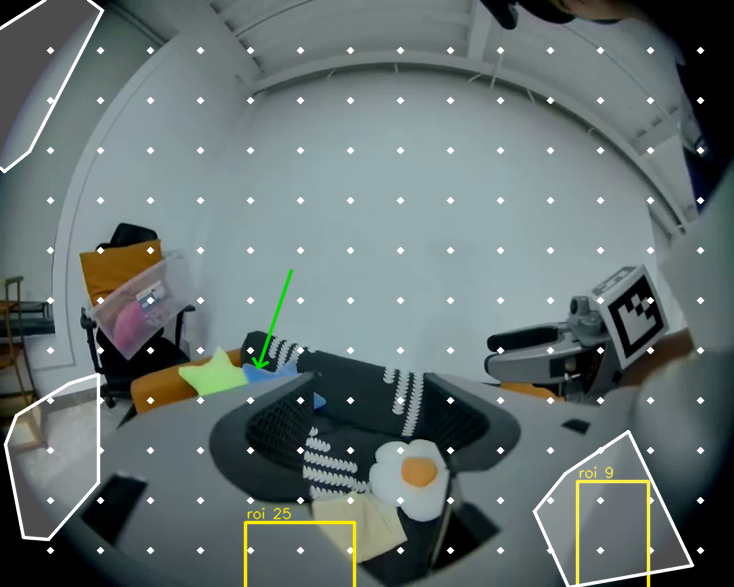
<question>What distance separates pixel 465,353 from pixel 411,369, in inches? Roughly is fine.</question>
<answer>About 10 in.</answer>
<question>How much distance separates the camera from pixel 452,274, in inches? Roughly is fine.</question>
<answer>About 29 in.</answer>
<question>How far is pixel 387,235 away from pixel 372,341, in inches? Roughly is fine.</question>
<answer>About 20 in.</answer>
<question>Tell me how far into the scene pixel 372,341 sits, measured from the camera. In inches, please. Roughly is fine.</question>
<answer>About 31 in.</answer>
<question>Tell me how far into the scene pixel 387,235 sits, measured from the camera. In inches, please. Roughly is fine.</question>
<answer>About 31 in.</answer>
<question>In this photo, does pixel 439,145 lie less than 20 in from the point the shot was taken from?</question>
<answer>No.</answer>
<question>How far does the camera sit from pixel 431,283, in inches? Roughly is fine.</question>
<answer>About 29 in.</answer>
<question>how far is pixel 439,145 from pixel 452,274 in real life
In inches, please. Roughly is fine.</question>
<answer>About 29 in.</answer>
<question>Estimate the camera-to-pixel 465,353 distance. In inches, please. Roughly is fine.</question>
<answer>About 28 in.</answer>
